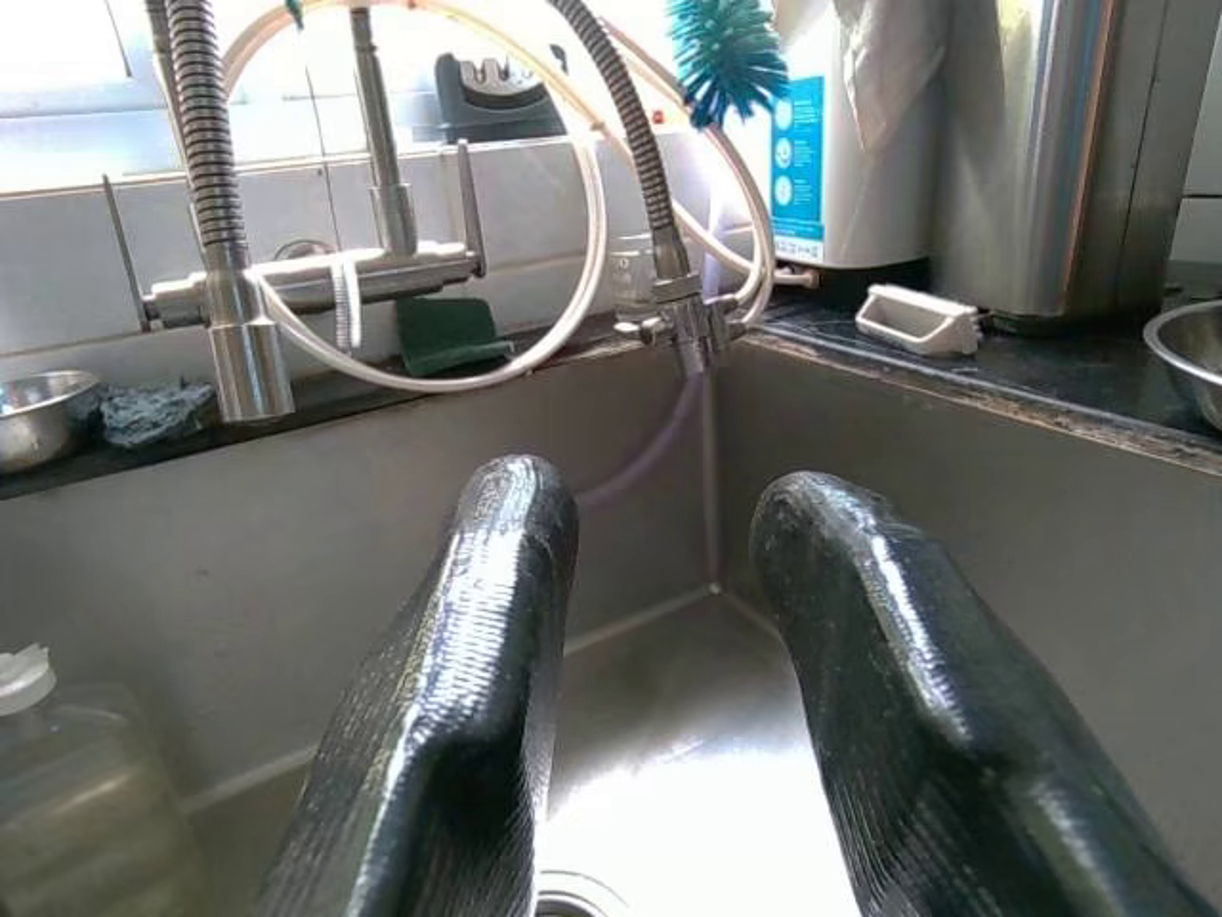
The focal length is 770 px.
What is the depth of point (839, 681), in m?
0.077
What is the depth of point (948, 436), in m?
0.394
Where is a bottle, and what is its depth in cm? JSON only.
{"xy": [96, 835], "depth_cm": 37.6}
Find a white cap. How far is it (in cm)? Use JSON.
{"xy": [27, 677], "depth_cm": 33.9}
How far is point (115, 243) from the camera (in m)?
0.404
